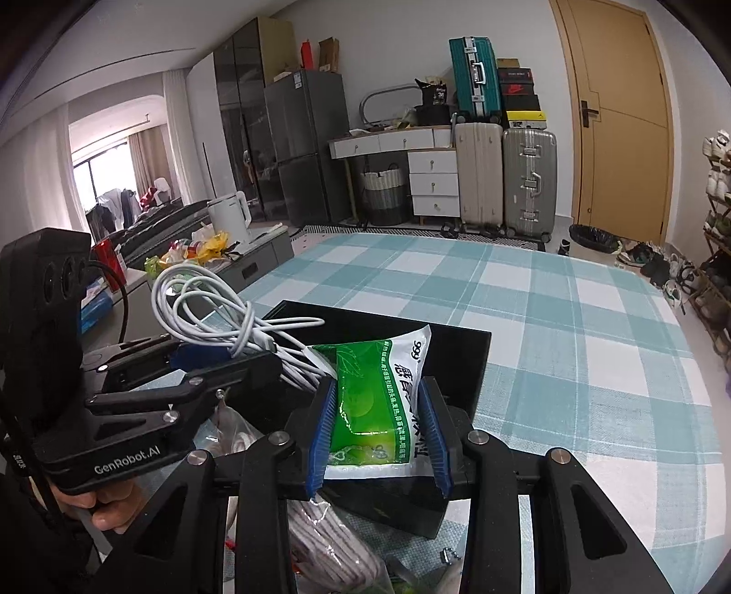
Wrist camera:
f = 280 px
Of the surface at (246, 466) and the surface at (191, 139), which has the smaller depth? surface at (246, 466)
Of the surface at (202, 156) and the surface at (278, 246), which has the smaller depth? surface at (278, 246)
Of the surface at (610, 326) and the surface at (586, 139), which has the smaller depth? surface at (610, 326)
Checking: how far is the surface at (418, 421) from my camera right now? Use m. Leave out the unit. 0.110
Can you measure the surface at (246, 466) to the surface at (202, 156)? Use m. Leave out the unit. 3.711
